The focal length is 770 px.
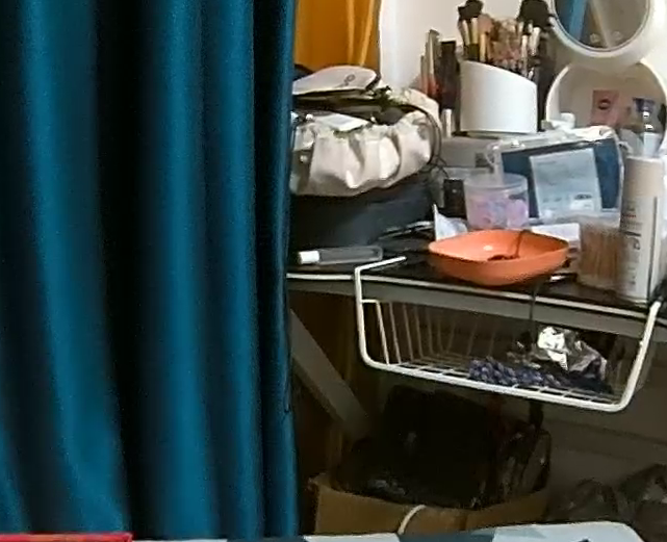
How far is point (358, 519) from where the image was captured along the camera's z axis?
45.33 inches

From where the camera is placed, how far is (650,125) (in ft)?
3.698

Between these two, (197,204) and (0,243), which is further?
(197,204)

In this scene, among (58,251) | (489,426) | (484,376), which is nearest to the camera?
(58,251)

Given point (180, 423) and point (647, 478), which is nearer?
point (180, 423)

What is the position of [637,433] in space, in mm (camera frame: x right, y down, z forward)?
(548, 271, 1307)

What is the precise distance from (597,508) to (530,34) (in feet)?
2.546

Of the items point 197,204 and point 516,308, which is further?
point 516,308

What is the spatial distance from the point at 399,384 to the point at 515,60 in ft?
1.979

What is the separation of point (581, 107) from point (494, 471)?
2.012 feet

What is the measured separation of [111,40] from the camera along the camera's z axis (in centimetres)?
74.3

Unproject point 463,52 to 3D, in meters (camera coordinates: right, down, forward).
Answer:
(0.206, -0.360, 1.219)

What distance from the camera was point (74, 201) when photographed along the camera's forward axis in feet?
2.362

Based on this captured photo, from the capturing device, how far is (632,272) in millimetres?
787

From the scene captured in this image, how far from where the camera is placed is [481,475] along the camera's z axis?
3.898 feet

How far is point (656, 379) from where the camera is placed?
4.220 ft

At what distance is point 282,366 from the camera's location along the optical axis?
96.7 cm

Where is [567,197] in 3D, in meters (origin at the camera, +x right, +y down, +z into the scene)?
(0.323, -0.113, 1.058)

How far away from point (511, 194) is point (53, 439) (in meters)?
0.648

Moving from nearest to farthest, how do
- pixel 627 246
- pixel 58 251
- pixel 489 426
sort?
pixel 58 251 < pixel 627 246 < pixel 489 426

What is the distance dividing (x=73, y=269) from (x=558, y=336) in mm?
548

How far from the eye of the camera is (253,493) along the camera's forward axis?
952mm

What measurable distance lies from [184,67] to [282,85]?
0.601ft
